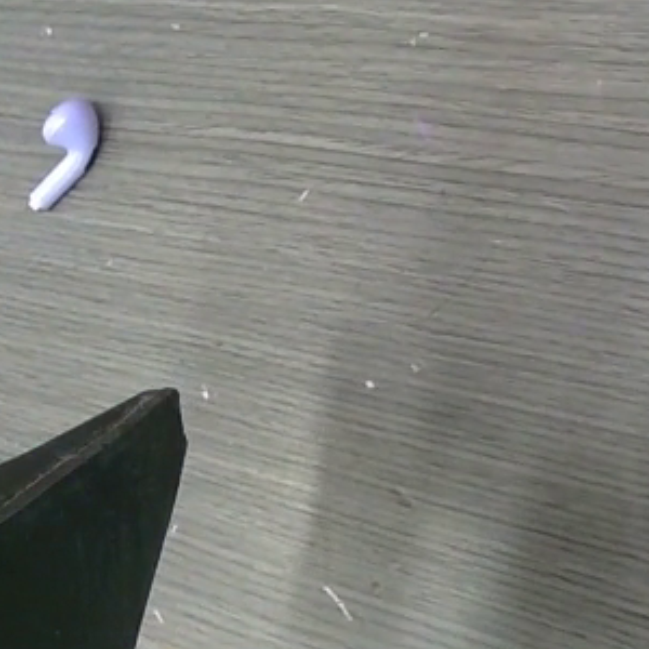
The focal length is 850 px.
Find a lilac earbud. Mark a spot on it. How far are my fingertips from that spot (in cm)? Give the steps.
Where the fingertips would meet: at (423, 412), depth ≈ 14.9 cm
Lilac earbud: at (70, 128), depth ≈ 22.8 cm
Forward = object depth − fingertip depth = 22.8 − 14.9 = 7.9 cm
Right of the fingertips ≈ -9.6 cm
Down from the fingertips ≈ -6.7 cm
Total distance = √(forward² + right² + down²) = √(7.9² + (-9.6)² + (-6.7)²) = 14.1 cm
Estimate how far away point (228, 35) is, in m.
0.228
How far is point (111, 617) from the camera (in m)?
0.120
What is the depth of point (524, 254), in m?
0.194
